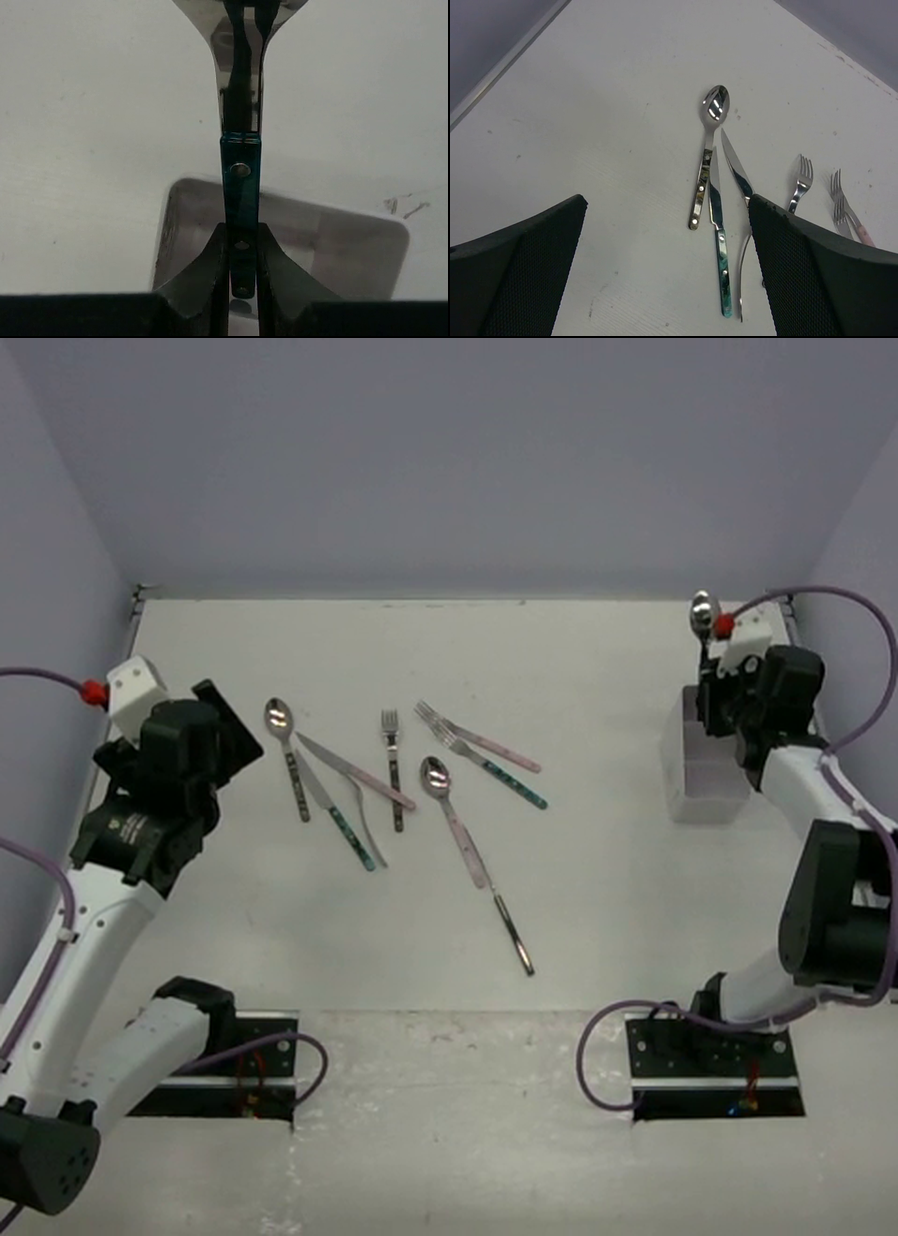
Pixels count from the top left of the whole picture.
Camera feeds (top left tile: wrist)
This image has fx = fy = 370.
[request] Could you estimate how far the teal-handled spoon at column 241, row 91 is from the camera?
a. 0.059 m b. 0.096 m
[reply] b
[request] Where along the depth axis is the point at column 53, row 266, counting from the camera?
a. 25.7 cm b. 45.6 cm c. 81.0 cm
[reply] a
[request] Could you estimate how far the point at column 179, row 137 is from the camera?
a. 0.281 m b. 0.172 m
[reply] a
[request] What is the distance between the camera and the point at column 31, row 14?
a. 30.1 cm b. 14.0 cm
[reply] a
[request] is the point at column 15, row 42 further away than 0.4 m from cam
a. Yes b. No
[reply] b
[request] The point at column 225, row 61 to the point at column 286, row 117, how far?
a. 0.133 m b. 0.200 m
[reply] b
